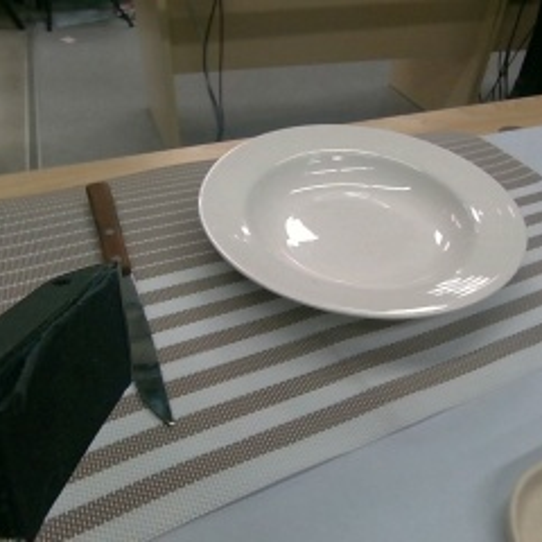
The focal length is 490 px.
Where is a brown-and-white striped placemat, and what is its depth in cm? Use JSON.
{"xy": [310, 382], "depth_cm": 25.6}
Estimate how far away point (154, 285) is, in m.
0.299
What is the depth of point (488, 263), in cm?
29.2
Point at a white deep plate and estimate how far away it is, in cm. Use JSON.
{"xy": [362, 215], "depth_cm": 35.9}
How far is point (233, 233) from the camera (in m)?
0.295
